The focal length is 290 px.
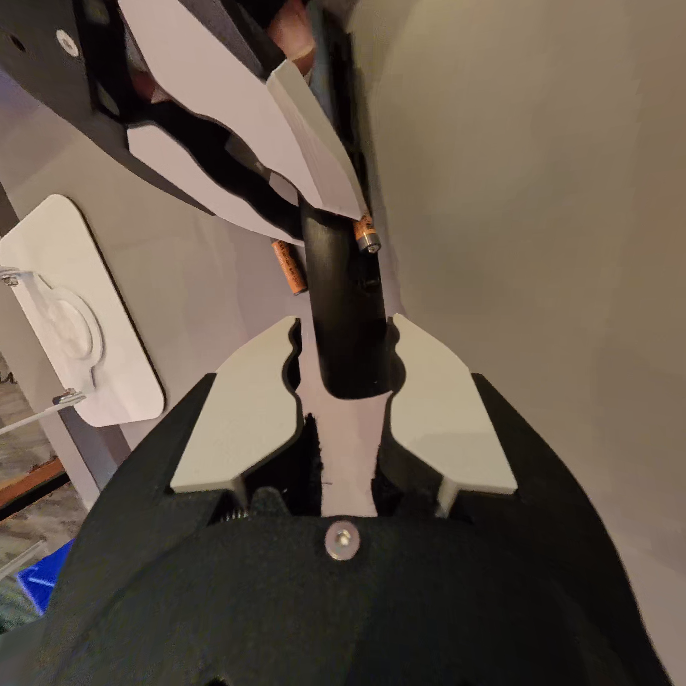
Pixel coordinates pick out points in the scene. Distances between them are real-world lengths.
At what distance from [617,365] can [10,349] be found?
2.066 feet

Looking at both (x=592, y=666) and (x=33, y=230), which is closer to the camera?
(x=592, y=666)

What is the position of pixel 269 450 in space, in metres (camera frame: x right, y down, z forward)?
(-0.017, 0.025, 0.068)

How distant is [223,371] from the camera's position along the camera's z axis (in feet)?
0.306

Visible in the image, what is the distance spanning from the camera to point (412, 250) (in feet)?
0.567

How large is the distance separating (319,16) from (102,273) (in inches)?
10.74

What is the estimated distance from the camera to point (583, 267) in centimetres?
14.7

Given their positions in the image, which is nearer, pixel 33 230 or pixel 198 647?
pixel 198 647

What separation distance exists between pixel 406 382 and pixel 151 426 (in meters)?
0.338

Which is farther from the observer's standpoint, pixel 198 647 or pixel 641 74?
pixel 641 74

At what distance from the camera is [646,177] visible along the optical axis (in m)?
0.129

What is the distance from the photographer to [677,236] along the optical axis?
131 millimetres

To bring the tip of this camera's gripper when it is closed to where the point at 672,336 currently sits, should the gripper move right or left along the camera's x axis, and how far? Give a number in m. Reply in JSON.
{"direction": "right", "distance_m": 0.162}

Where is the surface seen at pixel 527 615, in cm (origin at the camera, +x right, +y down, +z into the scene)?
(2.6, 3.9, 4.1)

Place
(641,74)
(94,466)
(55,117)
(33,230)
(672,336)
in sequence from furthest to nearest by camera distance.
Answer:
1. (94,466)
2. (33,230)
3. (55,117)
4. (672,336)
5. (641,74)

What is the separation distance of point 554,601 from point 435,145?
182 mm

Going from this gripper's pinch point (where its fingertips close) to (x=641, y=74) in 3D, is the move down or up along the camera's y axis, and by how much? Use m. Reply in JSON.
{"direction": "up", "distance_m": 0.102}

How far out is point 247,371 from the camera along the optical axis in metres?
0.093

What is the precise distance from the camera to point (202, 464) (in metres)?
0.065

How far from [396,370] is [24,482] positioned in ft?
9.211

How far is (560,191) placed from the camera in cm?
14.1

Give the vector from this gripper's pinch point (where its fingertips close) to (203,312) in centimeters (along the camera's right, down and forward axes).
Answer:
(-11.9, -1.6, 10.2)

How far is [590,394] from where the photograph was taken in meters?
0.162

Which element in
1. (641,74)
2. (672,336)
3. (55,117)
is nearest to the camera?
(641,74)

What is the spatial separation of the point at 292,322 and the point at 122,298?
9.84 inches

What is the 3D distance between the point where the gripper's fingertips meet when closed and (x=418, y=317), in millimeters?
63

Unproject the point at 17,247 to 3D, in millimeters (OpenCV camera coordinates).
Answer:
(-343, -100, 303)
